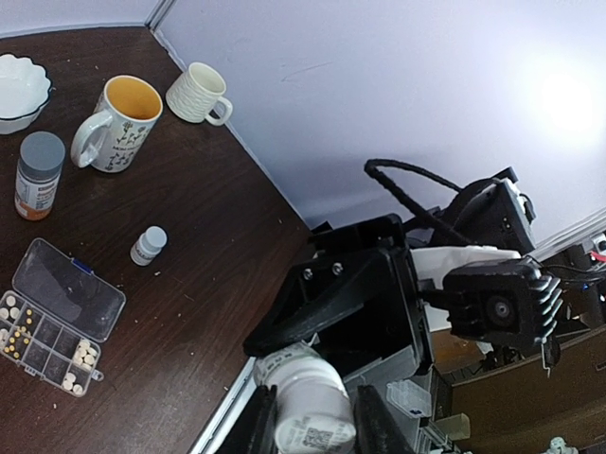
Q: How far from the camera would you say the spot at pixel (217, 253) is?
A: 49.9 centimetres.
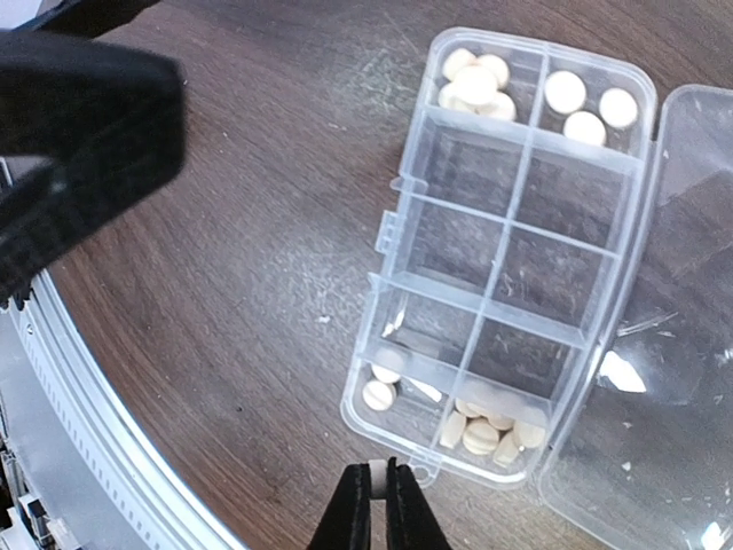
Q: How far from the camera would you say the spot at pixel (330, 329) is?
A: 14.0 centimetres.
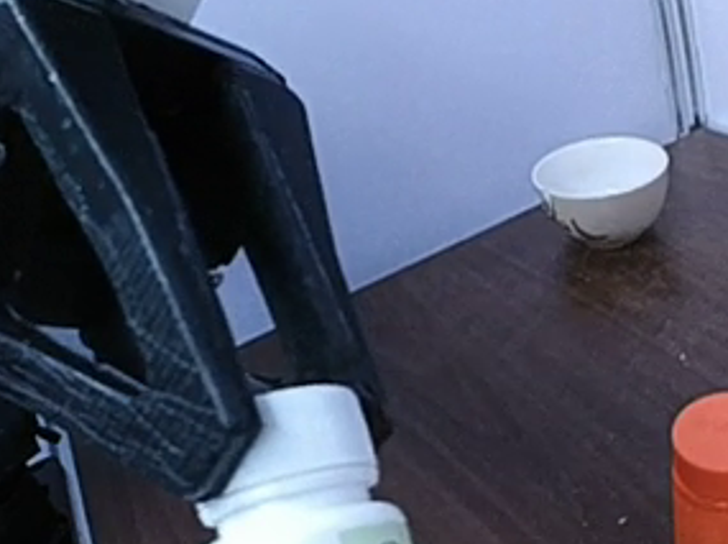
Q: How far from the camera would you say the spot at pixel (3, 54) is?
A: 11.9 centimetres.
